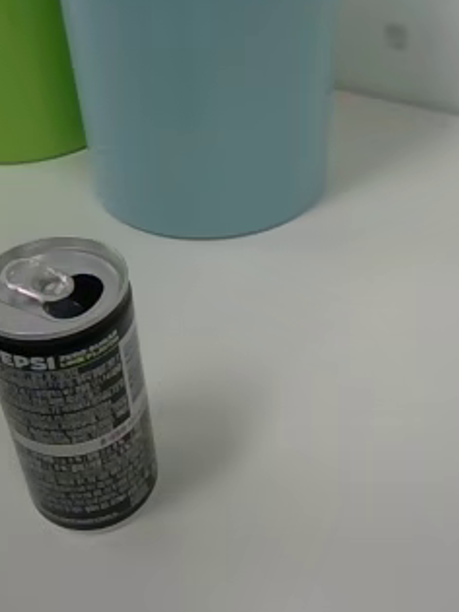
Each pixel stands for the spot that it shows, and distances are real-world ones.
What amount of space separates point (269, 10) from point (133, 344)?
0.193 meters

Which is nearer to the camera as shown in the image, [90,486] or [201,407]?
[90,486]

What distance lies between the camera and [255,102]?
39.1cm

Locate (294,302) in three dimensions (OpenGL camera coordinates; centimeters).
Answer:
(3.3, 0.3, -39.4)

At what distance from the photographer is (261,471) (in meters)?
0.314

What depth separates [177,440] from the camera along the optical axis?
32.7 cm

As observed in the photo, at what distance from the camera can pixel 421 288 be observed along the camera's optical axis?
15.71 inches

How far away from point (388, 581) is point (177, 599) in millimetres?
74

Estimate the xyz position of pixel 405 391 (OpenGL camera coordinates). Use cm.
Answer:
(7.7, -3.7, -34.5)

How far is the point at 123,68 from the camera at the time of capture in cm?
38.1

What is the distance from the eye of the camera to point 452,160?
0.499 m

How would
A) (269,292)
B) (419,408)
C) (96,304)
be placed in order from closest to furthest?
1. (96,304)
2. (419,408)
3. (269,292)

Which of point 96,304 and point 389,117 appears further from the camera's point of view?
point 389,117

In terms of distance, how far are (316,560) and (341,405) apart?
7.7 centimetres

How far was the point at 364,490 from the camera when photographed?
0.306 metres

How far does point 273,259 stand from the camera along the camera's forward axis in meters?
0.422

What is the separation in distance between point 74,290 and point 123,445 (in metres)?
0.062
